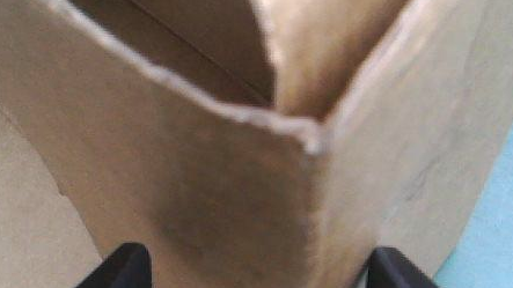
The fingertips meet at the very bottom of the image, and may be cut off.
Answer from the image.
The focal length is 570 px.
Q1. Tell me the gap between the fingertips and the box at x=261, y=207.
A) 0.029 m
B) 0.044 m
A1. B

